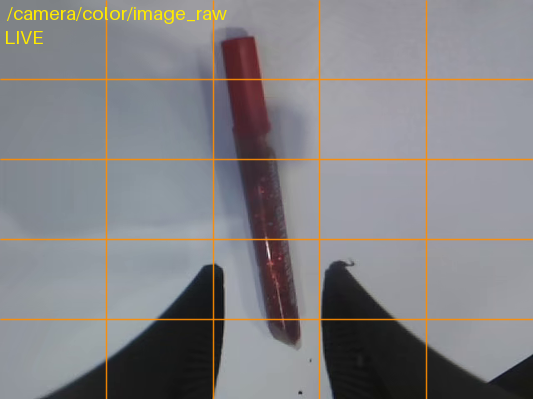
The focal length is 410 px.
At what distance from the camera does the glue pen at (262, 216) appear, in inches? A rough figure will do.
6 inches

